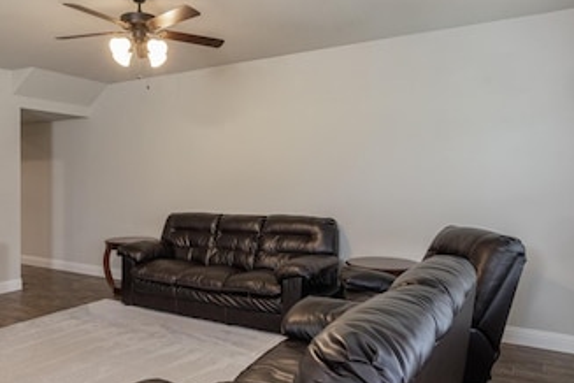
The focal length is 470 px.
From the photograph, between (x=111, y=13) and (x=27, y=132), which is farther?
(x=27, y=132)

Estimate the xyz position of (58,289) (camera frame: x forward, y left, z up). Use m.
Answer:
(5.44, 2.77, -1.18)

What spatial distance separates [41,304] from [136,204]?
5.76ft

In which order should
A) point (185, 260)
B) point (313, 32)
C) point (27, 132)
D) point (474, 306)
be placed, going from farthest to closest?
1. point (27, 132)
2. point (185, 260)
3. point (313, 32)
4. point (474, 306)

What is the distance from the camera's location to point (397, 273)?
3.75 m

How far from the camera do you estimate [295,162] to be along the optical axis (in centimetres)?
501

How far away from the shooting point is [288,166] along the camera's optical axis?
199 inches

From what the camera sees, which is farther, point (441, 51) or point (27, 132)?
point (27, 132)

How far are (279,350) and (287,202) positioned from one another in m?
2.71

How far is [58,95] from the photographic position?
5808 mm

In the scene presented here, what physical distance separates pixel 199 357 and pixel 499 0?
11.3 ft

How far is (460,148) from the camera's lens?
4.25 m

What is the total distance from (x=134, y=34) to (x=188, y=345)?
240cm

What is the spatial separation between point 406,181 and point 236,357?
2186 mm

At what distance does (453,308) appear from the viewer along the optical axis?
170 cm

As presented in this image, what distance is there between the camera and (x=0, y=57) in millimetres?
4706

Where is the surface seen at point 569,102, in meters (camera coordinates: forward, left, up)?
(3.89, -2.15, 0.69)

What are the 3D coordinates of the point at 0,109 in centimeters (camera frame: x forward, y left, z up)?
(523, 338, 96)

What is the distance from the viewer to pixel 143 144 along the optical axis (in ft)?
19.6

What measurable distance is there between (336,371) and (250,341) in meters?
2.90

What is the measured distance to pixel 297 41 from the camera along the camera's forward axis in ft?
14.8

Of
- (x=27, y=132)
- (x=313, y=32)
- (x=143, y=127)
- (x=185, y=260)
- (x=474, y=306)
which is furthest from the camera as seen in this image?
(x=27, y=132)

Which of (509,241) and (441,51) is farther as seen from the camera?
(441,51)
